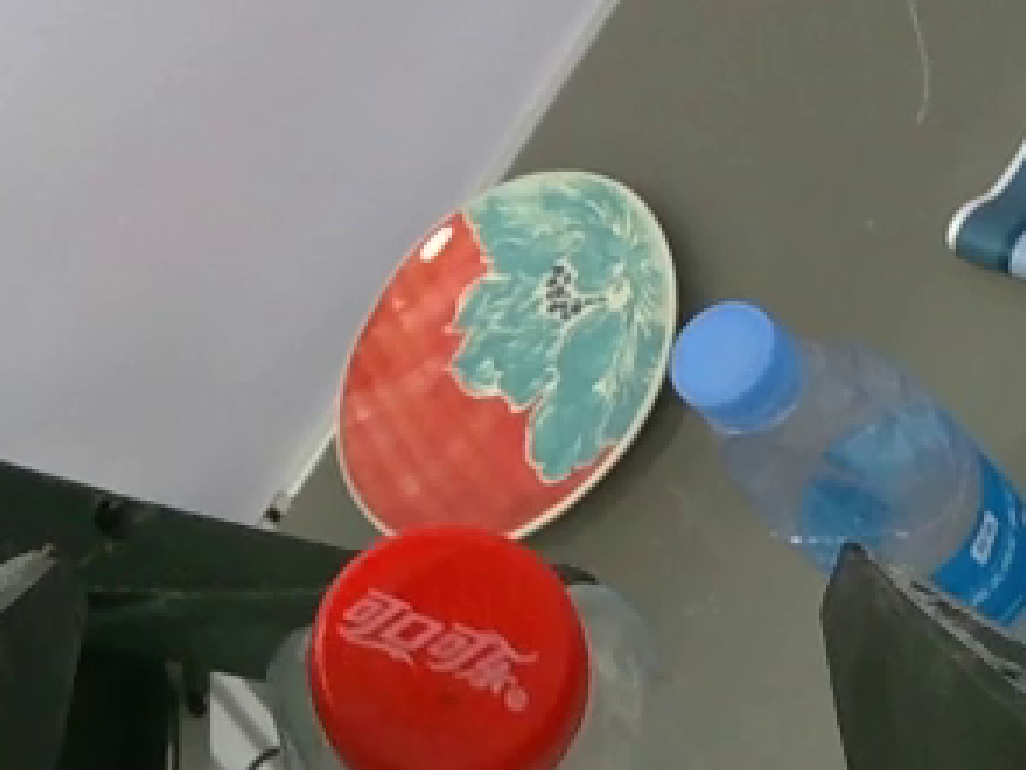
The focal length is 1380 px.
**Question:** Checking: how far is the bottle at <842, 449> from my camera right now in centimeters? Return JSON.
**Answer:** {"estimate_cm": 39.6}

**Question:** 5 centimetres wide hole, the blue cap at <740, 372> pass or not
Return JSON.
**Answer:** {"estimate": true}

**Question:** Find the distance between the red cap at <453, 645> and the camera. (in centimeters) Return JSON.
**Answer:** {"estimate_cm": 14.2}

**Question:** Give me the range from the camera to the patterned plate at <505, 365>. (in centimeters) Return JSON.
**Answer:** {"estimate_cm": 73.1}

